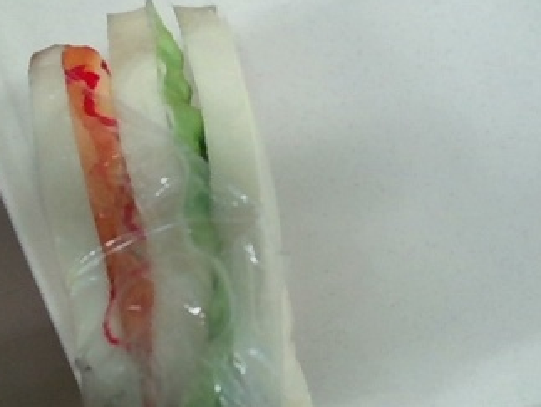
Operator: Which of the sandwich at <156, 275> and the point at <34, 191> is at the greater distance from the camera? Answer "null" if you can't see it.
Robot: The point at <34, 191>
